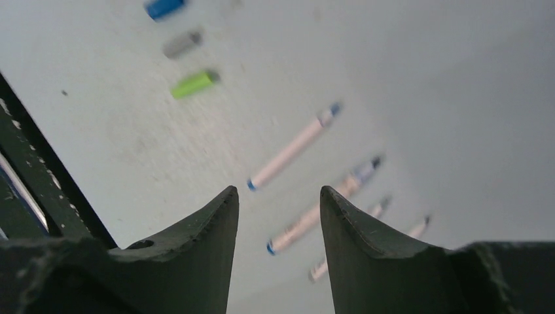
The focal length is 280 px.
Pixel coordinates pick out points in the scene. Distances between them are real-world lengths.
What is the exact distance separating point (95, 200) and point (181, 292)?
0.325 m

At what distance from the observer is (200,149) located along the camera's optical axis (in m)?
0.282

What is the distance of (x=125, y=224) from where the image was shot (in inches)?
12.76

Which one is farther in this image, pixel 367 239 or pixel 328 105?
pixel 328 105

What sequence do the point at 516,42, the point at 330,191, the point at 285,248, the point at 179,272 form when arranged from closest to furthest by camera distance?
the point at 179,272 → the point at 330,191 → the point at 516,42 → the point at 285,248

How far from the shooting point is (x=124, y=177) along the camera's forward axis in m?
0.308

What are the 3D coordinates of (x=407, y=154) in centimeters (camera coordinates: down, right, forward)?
(-0.3, 11.0, 24.3)

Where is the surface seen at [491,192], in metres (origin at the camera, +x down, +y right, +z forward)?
(0.030, 0.180, 0.237)

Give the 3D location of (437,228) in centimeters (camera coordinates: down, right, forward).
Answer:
(6.5, 14.3, 25.3)

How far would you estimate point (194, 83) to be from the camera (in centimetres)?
25.7

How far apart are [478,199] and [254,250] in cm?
21.5

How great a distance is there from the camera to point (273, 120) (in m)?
0.259

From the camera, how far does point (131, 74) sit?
0.277 meters

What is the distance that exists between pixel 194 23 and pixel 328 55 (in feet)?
0.406

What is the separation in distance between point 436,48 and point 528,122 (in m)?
0.093

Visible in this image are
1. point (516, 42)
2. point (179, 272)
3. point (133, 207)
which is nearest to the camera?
point (179, 272)

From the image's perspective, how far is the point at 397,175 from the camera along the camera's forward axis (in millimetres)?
249

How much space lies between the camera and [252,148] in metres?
0.270

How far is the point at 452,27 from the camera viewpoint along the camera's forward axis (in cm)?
21.4

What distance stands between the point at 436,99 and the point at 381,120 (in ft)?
0.149

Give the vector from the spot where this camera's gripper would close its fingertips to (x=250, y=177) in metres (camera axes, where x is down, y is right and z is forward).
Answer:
(0.002, -0.028, 0.128)

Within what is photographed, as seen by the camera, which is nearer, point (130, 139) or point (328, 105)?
point (328, 105)

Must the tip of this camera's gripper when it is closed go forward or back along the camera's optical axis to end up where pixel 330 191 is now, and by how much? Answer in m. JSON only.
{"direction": "back", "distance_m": 0.022}

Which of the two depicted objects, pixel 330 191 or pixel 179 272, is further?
pixel 330 191

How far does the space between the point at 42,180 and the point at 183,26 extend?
25.4cm

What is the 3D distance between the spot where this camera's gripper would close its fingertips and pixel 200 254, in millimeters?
76

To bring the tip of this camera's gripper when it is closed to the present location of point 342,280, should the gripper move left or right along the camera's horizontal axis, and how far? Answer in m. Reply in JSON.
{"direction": "right", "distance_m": 0.022}
